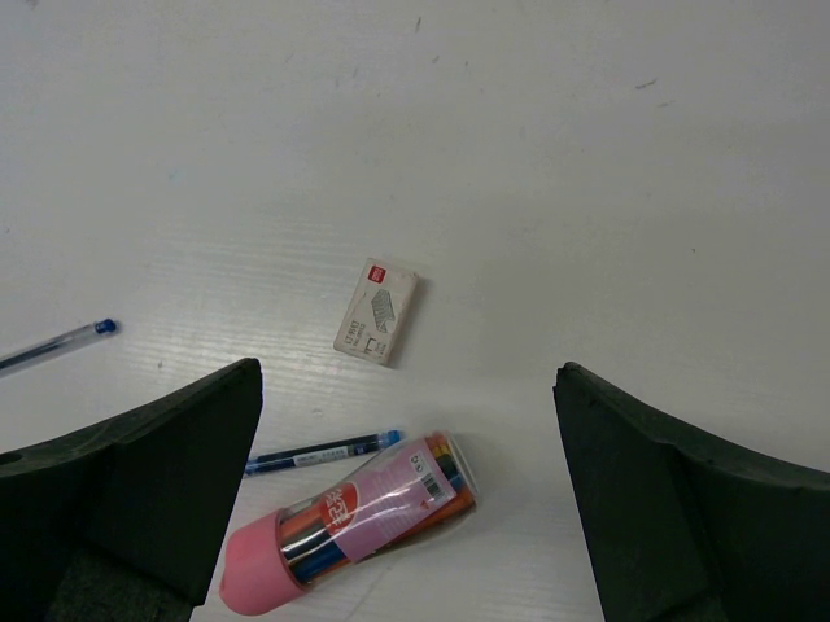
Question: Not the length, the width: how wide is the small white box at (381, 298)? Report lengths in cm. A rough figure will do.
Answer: 3 centimetres

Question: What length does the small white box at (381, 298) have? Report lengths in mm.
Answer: 53 millimetres

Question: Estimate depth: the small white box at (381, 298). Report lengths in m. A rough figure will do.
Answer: 0.28 metres

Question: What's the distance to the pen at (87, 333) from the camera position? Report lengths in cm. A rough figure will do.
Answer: 30 centimetres

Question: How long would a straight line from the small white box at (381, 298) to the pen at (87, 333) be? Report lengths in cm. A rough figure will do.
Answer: 18 centimetres

